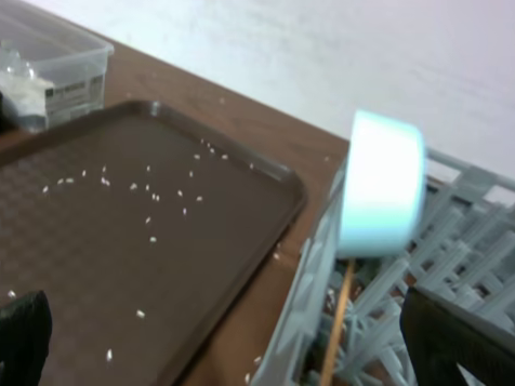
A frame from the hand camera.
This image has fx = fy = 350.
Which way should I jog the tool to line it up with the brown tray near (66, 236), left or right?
left
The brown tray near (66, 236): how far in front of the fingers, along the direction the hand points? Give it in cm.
21 cm
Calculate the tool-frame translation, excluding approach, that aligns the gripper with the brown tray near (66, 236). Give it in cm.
15 cm left; 10 cm down
